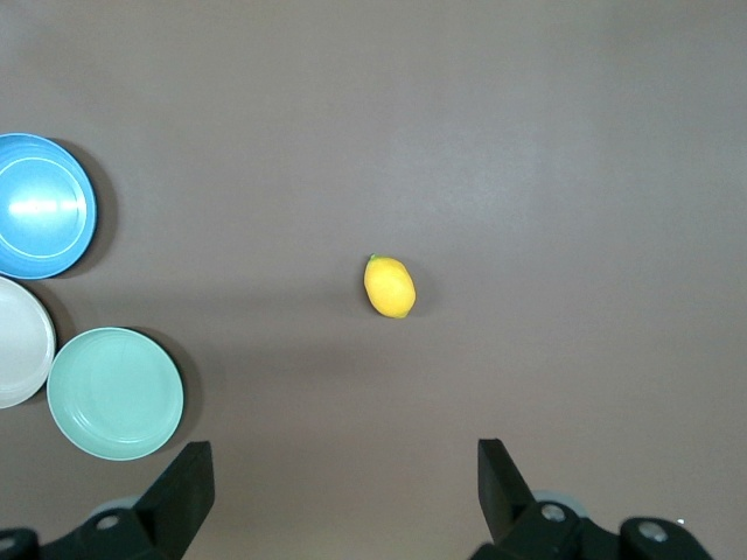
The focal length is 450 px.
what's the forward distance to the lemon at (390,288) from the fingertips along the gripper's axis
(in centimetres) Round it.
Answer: 41 cm
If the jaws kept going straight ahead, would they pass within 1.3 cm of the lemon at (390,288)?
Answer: No
